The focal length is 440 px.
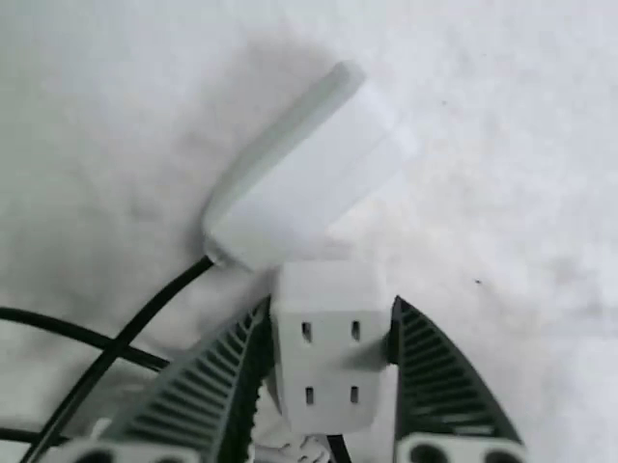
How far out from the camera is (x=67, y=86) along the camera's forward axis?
92mm

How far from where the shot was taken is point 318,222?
0.105 meters

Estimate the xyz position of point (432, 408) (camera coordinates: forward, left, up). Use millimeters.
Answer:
(83, -25, -34)

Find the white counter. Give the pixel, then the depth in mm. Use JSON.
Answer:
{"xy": [521, 145], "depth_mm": 97}

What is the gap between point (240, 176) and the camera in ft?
0.331

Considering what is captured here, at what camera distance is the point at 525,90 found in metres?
0.092

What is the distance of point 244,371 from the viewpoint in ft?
0.321

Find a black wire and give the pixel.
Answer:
(126, 338)

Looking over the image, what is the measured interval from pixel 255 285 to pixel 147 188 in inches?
1.42

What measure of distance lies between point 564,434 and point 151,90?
0.156m

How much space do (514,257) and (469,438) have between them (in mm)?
51

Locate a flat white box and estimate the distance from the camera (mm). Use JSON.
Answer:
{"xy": [304, 174], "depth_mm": 100}

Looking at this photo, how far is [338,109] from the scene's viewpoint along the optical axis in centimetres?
9.3

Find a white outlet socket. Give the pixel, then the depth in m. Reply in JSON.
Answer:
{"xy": [328, 362], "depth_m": 0.112}

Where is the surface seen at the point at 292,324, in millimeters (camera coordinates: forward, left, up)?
(105, 2, -24)

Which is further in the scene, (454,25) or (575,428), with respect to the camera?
(575,428)

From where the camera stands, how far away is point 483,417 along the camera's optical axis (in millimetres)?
79

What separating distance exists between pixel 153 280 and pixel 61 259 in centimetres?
2.3

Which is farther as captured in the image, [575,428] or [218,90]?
[575,428]

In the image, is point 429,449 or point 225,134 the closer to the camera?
point 429,449

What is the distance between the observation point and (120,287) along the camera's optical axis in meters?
0.114
